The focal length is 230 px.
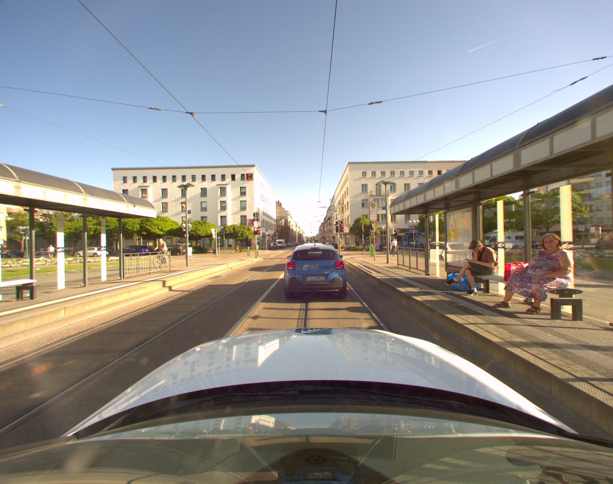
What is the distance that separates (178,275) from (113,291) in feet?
9.45

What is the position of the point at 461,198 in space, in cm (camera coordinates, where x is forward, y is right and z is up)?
(648, 427, 117)

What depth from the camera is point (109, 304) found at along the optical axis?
213 inches

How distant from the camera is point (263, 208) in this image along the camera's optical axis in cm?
5769

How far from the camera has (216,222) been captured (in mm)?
48495

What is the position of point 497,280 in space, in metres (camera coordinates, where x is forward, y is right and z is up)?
(4.50, 3.67, -0.77)

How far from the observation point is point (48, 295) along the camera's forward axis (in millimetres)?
5914

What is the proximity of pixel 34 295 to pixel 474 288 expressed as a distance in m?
10.2

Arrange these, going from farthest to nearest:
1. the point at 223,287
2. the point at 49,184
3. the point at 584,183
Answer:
the point at 584,183
the point at 223,287
the point at 49,184

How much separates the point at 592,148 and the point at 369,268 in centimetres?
731

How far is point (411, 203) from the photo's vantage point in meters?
6.53

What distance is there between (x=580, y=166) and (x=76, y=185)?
1037cm

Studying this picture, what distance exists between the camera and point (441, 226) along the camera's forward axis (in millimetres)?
7248

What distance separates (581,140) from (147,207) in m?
10.2

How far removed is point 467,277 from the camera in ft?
16.8

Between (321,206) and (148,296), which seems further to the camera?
(321,206)

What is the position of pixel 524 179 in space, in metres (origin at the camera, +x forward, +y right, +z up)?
(4.48, 4.18, 1.17)

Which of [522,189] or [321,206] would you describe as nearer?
[522,189]

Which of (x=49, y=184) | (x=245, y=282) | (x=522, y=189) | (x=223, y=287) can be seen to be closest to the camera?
(x=522, y=189)

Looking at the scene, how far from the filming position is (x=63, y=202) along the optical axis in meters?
5.32

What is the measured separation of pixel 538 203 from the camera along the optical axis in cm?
5674

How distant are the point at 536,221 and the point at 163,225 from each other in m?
82.5

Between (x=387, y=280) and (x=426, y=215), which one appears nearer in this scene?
(x=387, y=280)
